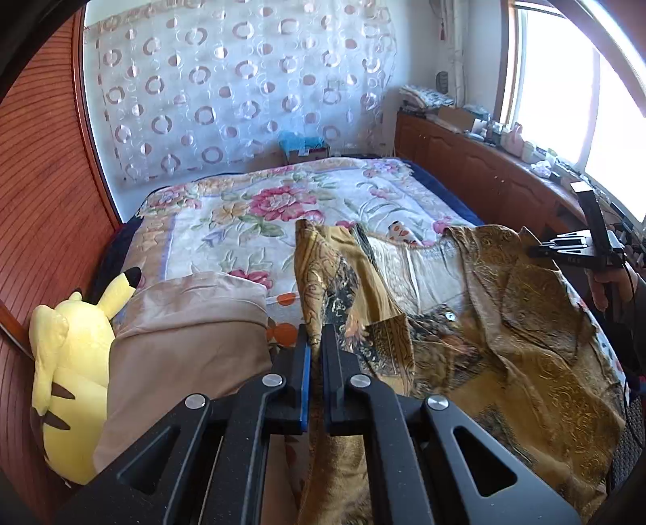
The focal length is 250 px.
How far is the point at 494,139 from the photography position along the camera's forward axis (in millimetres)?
1237

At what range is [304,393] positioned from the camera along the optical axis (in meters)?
0.07

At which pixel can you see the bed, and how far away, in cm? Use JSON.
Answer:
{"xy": [226, 226], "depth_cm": 83.5}

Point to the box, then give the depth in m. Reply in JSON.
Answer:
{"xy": [306, 152], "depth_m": 1.613}

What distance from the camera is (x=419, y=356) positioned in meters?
0.21

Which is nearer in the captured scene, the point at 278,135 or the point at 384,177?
the point at 384,177

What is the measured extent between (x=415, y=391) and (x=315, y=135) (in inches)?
75.29

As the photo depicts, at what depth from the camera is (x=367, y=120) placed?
170.2 centimetres

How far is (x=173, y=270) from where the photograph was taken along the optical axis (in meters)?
0.61

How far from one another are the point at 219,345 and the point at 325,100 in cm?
191.3

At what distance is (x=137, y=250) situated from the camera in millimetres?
648

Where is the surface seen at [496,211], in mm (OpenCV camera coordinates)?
(1101, -364, 1215)

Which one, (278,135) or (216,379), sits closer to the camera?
(216,379)

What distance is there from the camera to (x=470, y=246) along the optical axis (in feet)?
1.10

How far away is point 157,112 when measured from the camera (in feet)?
3.83

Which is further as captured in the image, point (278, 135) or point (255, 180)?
point (278, 135)

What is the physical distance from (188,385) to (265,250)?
24.43 inches

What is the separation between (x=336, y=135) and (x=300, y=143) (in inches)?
12.73

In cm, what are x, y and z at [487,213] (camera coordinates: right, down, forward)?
(107.6, -36.4, 128.3)
